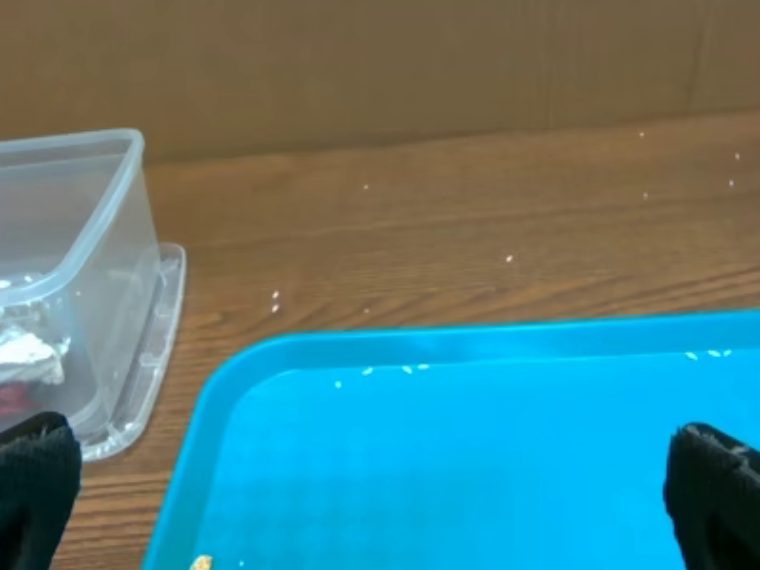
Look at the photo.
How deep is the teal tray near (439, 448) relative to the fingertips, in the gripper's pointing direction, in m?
0.148 meters.
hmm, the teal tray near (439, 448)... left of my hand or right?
Right.
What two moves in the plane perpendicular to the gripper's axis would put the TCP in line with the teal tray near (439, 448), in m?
0.030 meters to the right, 0.152 meters down.
